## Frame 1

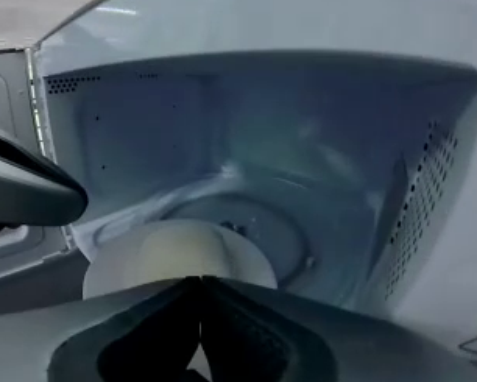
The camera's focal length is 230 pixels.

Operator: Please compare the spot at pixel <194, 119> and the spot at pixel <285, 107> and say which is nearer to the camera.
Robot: spot at pixel <285, 107>
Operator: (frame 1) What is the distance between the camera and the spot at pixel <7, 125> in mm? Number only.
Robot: 151
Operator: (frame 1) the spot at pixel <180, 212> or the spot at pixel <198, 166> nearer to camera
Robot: spot at pixel <180, 212>
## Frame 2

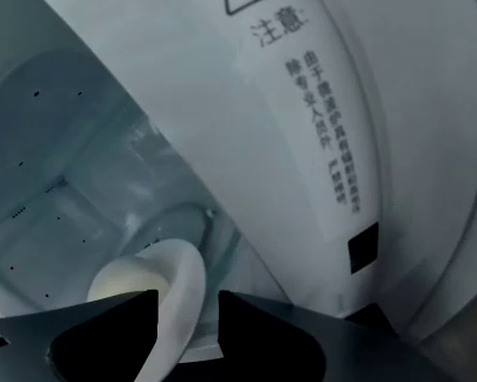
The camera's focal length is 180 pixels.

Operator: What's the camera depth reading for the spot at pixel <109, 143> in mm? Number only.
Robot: 243
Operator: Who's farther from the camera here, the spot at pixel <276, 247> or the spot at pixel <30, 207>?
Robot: spot at pixel <30, 207>
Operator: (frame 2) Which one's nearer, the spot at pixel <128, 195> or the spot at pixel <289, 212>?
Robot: spot at pixel <289, 212>
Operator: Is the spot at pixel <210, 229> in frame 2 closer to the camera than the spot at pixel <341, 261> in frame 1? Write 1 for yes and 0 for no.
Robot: 1
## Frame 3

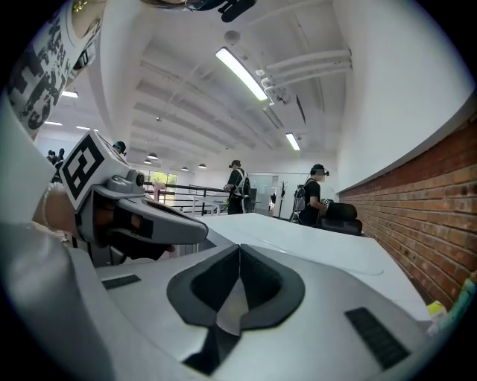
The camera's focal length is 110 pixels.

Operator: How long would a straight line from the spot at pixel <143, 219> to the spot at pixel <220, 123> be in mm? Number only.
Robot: 4305
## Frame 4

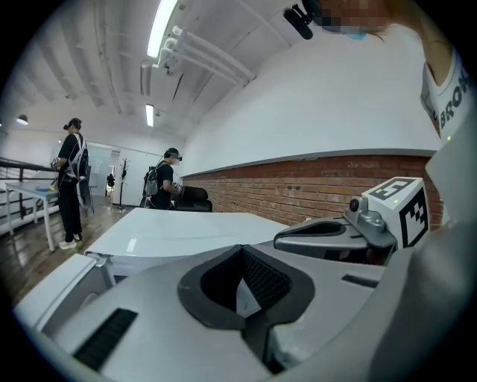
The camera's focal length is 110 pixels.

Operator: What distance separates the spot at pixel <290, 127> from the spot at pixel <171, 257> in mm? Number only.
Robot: 1007
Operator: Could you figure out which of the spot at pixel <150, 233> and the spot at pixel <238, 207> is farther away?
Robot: spot at pixel <238, 207>
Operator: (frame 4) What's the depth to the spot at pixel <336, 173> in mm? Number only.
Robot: 616
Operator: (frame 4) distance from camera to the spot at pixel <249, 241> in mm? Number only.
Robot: 187
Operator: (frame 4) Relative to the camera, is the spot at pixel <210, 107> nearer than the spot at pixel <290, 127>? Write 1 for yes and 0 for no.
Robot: 0
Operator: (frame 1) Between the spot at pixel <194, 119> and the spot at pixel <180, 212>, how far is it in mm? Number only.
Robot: 162
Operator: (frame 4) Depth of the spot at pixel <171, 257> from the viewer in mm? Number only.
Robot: 112
